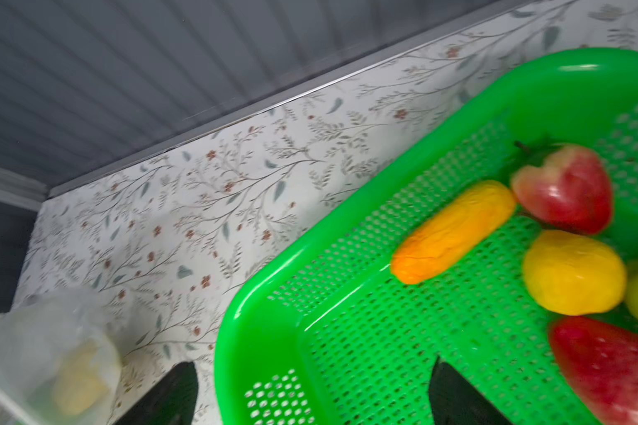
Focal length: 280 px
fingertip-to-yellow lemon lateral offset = Right: 17.9 centimetres.
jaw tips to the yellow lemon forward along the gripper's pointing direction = 9.0 centimetres.
